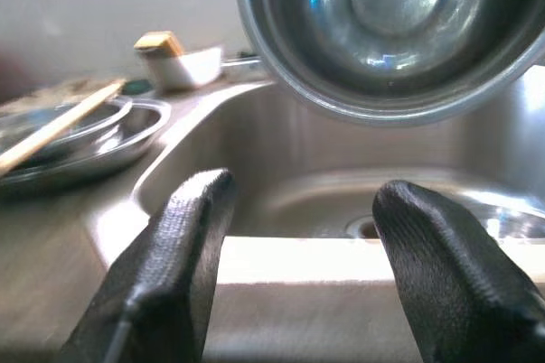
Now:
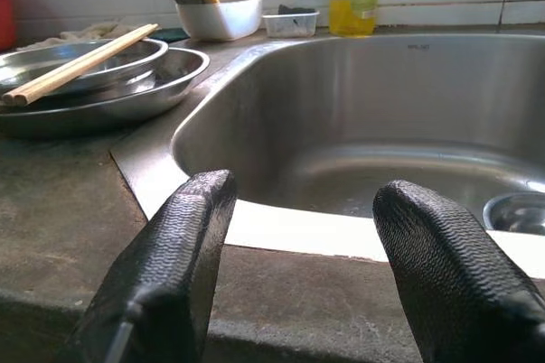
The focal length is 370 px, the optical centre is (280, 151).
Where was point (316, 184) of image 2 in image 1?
[285, 215]
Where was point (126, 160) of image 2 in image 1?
[90, 215]
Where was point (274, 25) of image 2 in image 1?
[232, 72]
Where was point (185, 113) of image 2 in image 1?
[149, 163]
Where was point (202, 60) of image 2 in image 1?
[160, 115]
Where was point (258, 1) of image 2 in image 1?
[219, 49]
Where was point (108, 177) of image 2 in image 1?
[73, 232]
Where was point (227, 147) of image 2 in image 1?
hidden
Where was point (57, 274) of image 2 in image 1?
[26, 319]
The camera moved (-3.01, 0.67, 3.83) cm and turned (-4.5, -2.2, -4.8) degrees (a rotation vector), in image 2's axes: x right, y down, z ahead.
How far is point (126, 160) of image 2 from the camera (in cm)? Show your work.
Same point in image 1: (90, 215)
Lens distortion: small
With the camera's turn undone = (90, 215) rotated by (4.5, 2.2, 4.8) degrees = (106, 170)
Disparity in x = 106 - 126 = -20 px
Pixels from centre = 106 - 280 = -174 px
Depth = (focal length * move right - pixels from centre * move ahead) / disparity = (370 * (-3.01) - (-174) * 3.83) / (-20) = (-1113.7 - (-666.42)) / (-20) = -447.28 / (-20) = 22.4 cm
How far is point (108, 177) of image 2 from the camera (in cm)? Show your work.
Same point in image 1: (73, 232)
Lens distortion: small
With the camera's turn undone = (73, 232) rotated by (4.5, 2.2, 4.8) degrees = (89, 184)
Disparity in x = 89 - 108 = -19 px
Pixels from centre = 89 - 280 = -191 px
Depth = (focal length * move right - pixels from centre * move ahead) / disparity = (370 * (-3.01) - (-191) * 3.83) / (-19) = (-1113.7 - (-731.53)) / (-19) = -382.17 / (-19) = 20.1 cm
